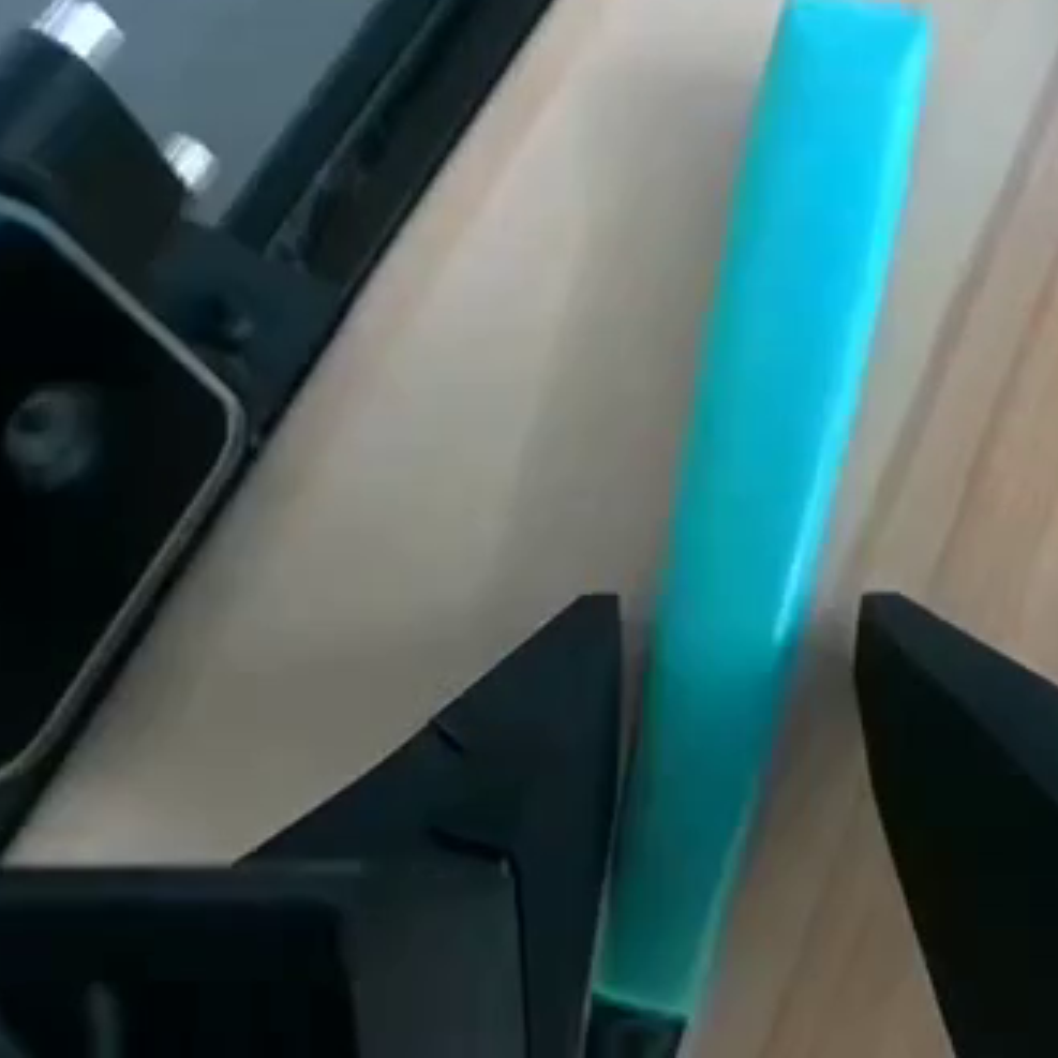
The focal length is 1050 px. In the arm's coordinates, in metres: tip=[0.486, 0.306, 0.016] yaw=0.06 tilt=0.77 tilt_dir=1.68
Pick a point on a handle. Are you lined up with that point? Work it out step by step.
Handle: pixel (766, 448)
Going straight down, the gripper lands at: (764, 652)
Gap right in the image ≈ 0.000 m
Gap up in the image ≈ 0.018 m
Image right, in the arm's axes = (cos(yaw), sin(yaw)) = (cos(0.06), sin(0.06)) = (0.998, 0.060)
Image up, in the arm's axes = (-sin(yaw), cos(yaw)) = (-0.060, 0.998)
Move = gap right × image right + gap up × image up = 0.000 × (0.998, 0.060) + 0.018 × (-0.060, 0.998) = (-0.001, 0.018) m
Goal = tip + move = (0.486, 0.306) + (-0.001, 0.018) = (0.485, 0.324) m
Distance to move = √((-0.001)² + 0.018²) = 0.018 m
Lined up (within 0.02 m)? 0.018 < 0.02, so yes
